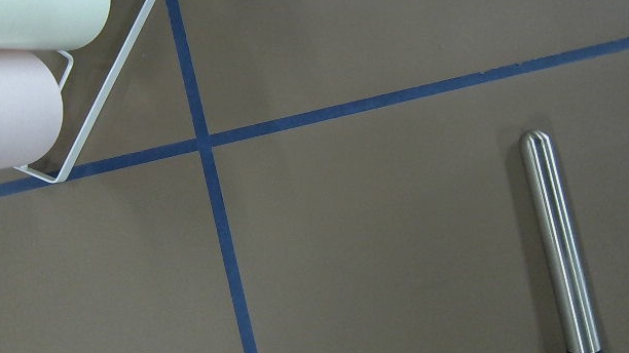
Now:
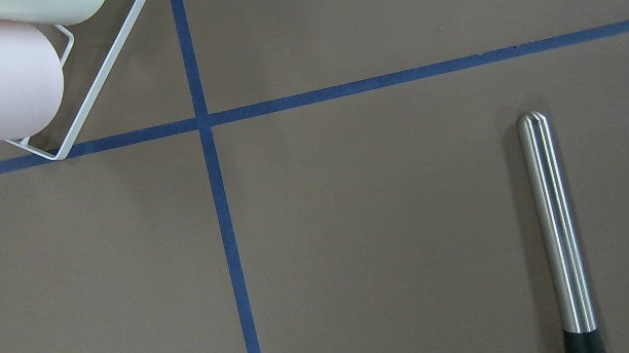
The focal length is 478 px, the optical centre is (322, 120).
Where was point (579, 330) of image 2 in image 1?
[583, 352]
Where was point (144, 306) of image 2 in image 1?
[145, 329]
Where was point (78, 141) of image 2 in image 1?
[78, 163]
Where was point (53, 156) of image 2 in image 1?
[53, 179]
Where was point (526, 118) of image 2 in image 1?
[529, 137]
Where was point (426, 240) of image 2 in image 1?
[428, 261]
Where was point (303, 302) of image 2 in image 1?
[305, 324]
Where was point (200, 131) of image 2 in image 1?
[201, 152]
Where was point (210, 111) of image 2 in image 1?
[210, 131]
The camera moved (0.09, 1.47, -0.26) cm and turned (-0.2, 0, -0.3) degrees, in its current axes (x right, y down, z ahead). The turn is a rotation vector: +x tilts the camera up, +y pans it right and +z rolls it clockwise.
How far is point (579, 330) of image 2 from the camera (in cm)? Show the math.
Same point in image 1: (583, 352)
Lens distortion: small
Corrected for the turn = (583, 352) rotated by (0.2, 0, 0.3) degrees = (581, 351)
Shift in y = 351 - 330 = 21 px
Pixels from centre = 351 - 120 = 231 px
Depth = (focal length * move down - pixels from centre * move ahead) / shift = (478 * 1.47 - 231 * (-0.26)) / 21 = (702.66 - (-60.06)) / 21 = 762.72 / 21 = 36.3 cm
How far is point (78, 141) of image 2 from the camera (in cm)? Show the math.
Same point in image 1: (78, 163)
Lens distortion: small
Corrected for the turn = (78, 163) rotated by (0.2, 0, 0.3) degrees = (78, 160)
Shift in y = 160 - 141 = 19 px
Pixels from centre = 160 - 120 = 40 px
Depth = (focal length * move down - pixels from centre * move ahead) / shift = (478 * 1.47 - 40 * (-0.26)) / 19 = (702.66 - (-10.4)) / 19 = 713.06 / 19 = 37.5 cm
